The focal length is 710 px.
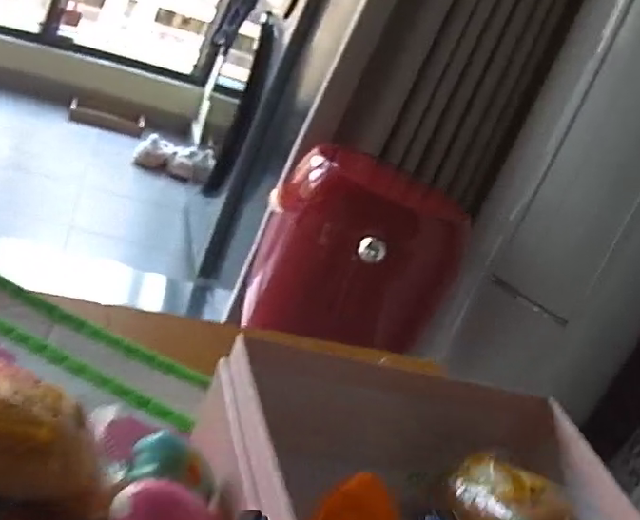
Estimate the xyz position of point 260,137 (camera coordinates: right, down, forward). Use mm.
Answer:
(-129, -266, 1523)

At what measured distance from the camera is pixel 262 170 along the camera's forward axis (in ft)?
4.755

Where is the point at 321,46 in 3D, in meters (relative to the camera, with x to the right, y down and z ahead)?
(0.002, -0.389, 1.256)

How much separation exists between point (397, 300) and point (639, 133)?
423mm

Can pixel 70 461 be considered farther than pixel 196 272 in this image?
No

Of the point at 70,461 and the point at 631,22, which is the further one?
the point at 631,22

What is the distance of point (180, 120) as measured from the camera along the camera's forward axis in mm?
2723

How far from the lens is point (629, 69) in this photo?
3.034 ft

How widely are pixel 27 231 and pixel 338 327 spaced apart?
1099 millimetres

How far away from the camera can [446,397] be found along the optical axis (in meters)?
0.362

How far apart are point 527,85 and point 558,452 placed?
861 mm

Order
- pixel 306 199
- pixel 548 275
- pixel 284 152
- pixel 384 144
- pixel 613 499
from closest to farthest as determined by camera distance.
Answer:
pixel 613 499, pixel 306 199, pixel 548 275, pixel 384 144, pixel 284 152

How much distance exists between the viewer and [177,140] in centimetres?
260.8

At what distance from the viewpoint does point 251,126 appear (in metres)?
1.546

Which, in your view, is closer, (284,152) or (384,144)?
(384,144)

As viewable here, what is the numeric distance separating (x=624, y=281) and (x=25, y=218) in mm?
1434

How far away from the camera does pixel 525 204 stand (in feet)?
3.435

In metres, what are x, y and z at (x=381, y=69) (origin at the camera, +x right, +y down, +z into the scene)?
(0.095, -0.302, 1.100)

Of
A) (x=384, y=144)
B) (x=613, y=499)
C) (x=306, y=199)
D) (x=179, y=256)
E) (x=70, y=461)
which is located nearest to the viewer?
(x=70, y=461)

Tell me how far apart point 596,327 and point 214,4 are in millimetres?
2205

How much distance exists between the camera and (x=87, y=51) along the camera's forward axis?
2652 mm

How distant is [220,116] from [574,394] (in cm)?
178.0

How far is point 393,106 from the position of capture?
1.119 m
